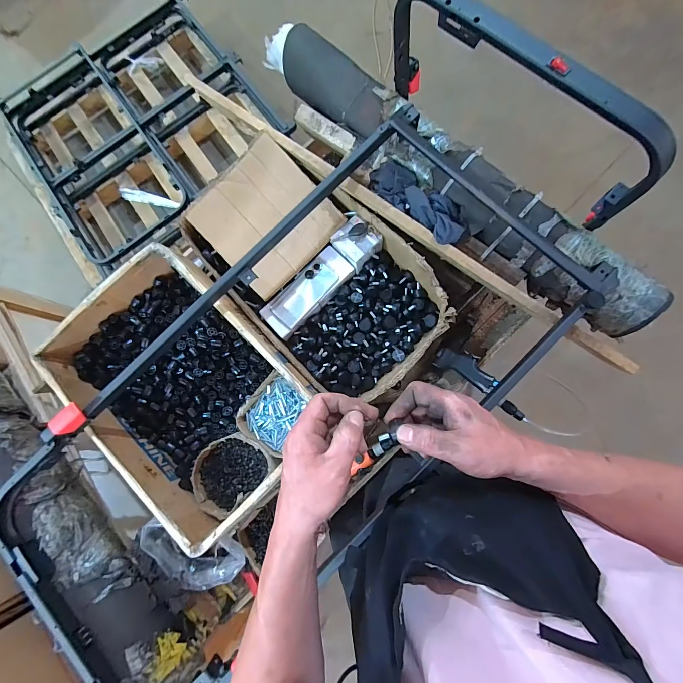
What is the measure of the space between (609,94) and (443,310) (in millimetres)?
373

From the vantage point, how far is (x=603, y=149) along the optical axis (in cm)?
147.6

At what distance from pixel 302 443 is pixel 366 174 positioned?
23.84 inches

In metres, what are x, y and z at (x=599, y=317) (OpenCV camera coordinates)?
(0.491, -0.045, 0.632)

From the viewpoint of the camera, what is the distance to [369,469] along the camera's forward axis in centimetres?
75.2

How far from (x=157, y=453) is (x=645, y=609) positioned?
77.9 centimetres

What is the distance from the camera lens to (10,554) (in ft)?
1.84

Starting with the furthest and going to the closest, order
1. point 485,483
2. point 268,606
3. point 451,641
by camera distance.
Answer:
1. point 485,483
2. point 268,606
3. point 451,641

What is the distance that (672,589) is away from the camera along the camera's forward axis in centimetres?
21.1

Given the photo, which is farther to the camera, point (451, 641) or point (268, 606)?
point (268, 606)

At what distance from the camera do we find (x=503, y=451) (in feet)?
1.07

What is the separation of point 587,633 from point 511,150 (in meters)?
2.07

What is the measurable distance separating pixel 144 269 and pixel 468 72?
177.9cm

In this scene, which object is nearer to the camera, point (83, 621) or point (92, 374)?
point (83, 621)

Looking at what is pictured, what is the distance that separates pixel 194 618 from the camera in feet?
2.27

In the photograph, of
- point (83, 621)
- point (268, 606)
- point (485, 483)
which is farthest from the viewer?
point (83, 621)

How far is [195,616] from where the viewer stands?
696 millimetres

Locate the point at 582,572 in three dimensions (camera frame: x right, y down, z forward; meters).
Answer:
(0.173, 0.166, 0.239)

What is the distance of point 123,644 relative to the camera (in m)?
0.58

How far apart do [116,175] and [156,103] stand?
1.297 feet

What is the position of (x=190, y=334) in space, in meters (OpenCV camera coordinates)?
(-0.338, -0.016, 0.742)

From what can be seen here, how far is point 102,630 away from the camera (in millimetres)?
569

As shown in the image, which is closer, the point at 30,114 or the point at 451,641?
the point at 451,641
